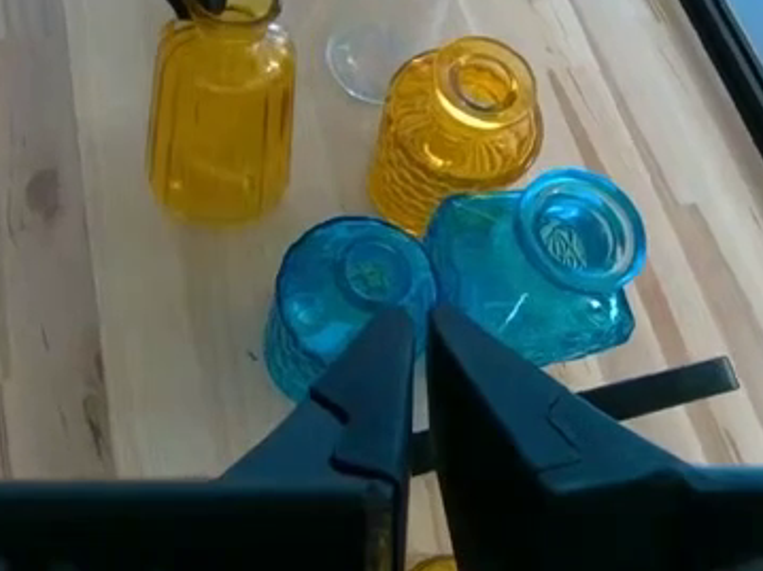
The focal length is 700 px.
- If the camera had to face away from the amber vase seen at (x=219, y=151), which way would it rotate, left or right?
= right
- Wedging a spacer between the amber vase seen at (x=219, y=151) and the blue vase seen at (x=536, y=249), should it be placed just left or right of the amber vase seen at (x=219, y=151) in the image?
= right
